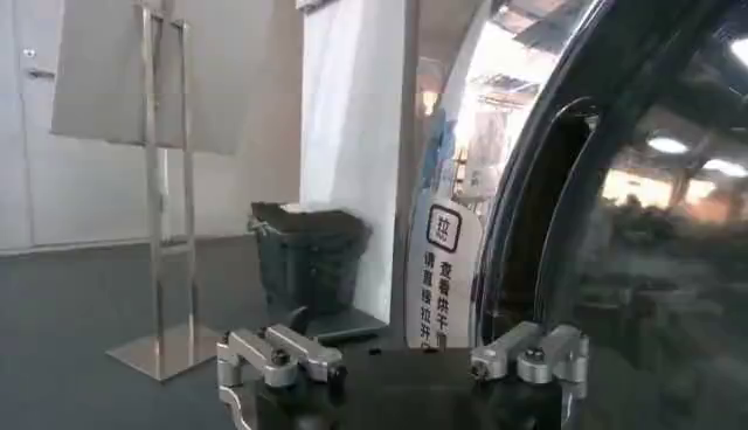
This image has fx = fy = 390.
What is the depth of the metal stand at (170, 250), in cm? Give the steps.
Real size ≈ 97.0 cm
Opposite edges: (159, 380), (189, 47)
Apparent size = √((189 - 159)² + (380 - 47)²) = 334 px
Distance from the camera = focal length × real size / apparent size = 390 × 97.0 / 334 = 113.3 cm
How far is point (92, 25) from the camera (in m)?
0.931
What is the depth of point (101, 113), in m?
1.017
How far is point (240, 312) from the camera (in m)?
1.634
